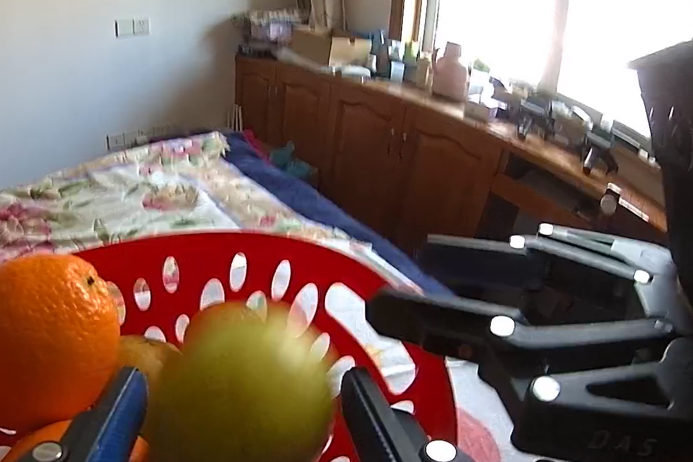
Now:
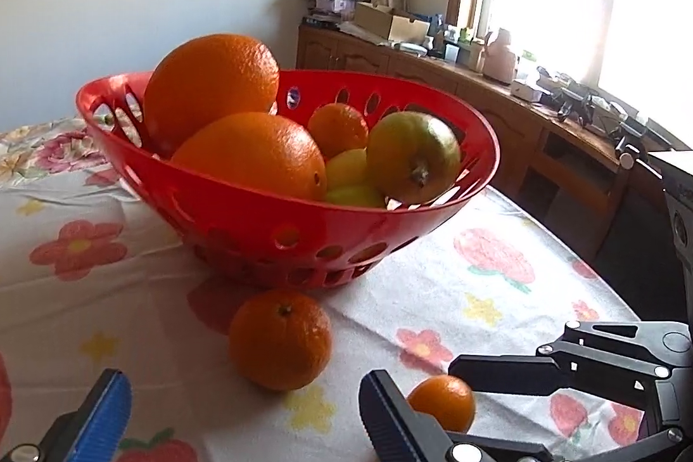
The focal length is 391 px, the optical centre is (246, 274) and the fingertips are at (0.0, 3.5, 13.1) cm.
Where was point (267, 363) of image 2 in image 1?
out of view
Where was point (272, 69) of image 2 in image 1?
[104, 308]
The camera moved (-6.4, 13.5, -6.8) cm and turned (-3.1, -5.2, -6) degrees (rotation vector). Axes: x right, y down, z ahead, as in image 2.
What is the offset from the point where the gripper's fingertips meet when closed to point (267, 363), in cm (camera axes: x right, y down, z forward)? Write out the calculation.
Same point in image 1: out of view, so can't triangulate
Estimated depth: about 15.7 cm
Right of the camera = (x - centre x) * depth / focal length = (267 - 246) * 15.7 / 391 = 0.8 cm
Down from the camera = (y - centre y) * depth / focal length = (363 - 274) * 15.7 / 391 = 3.6 cm
Offset = (right, down, depth) - fingertips = (0.8, 3.6, 15.7) - (0.0, 3.5, 13.1) = (0.8, 0.1, 2.6) cm
Between the fingers? no
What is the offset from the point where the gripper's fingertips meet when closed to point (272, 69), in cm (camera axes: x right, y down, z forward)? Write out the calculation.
Same point in image 1: (104, 308)
Lens distortion: too large to triangulate
Estimated depth: about 22.5 cm
Right of the camera: about 1.6 cm
Down from the camera: about -13.1 cm
Offset = (right, down, depth) - fingertips = (1.6, -13.1, 22.5) - (0.0, 3.5, 13.1) = (1.6, -16.6, 9.4) cm
Between the fingers? no
